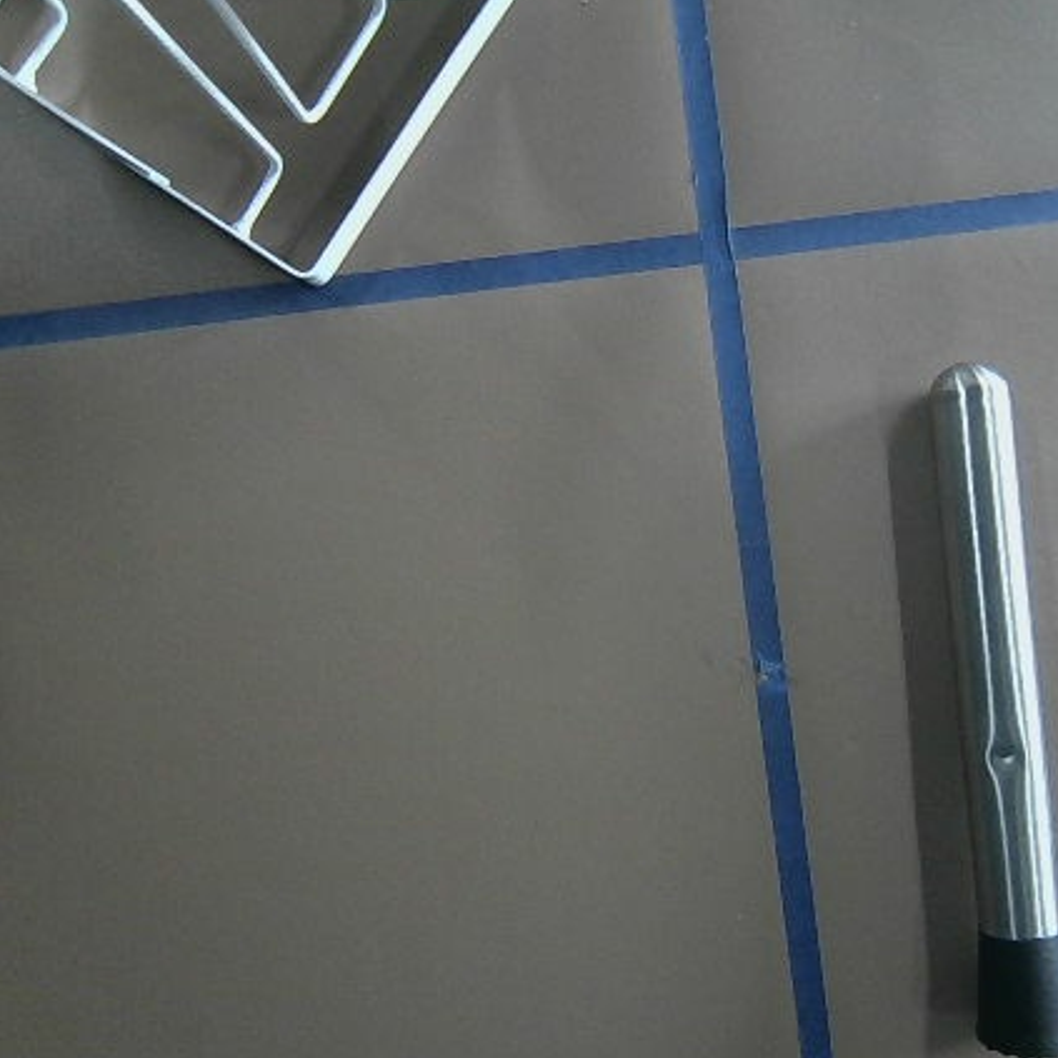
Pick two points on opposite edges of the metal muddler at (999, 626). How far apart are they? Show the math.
True span ≈ 20.8 cm
Edges: (979, 366), (1032, 1057)
Span in the image = √((1032 - 979)² + (1057 - 366)²) = 693 px
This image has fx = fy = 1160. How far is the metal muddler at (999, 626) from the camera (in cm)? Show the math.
Depth = focal length · true span / span in the image = 1160 · 20.8 / 693 = 34.8 cm
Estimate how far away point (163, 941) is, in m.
0.360
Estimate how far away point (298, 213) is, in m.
0.354
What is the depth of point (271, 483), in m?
0.357
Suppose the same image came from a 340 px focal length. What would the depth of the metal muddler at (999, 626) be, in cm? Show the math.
Depth = focal length · true span / span in the image = 340 · 20.8 / 693 = 10.2 cm
